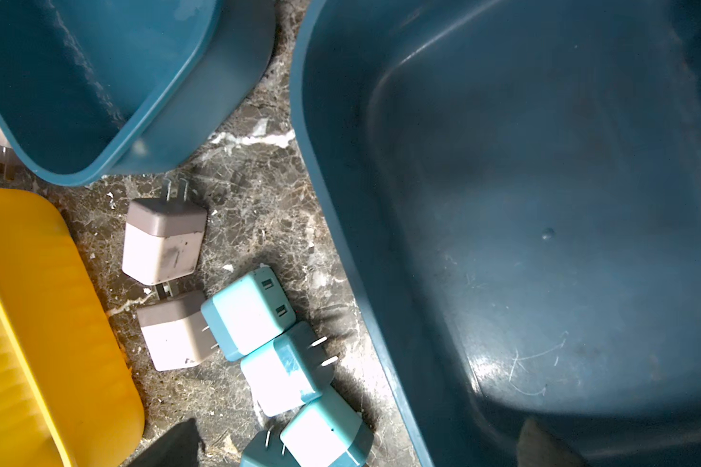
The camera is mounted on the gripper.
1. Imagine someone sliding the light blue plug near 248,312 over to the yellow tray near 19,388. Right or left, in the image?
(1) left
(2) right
1
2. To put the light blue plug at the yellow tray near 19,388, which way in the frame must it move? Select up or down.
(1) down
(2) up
1
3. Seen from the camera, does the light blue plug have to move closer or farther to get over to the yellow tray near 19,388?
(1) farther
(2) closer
1
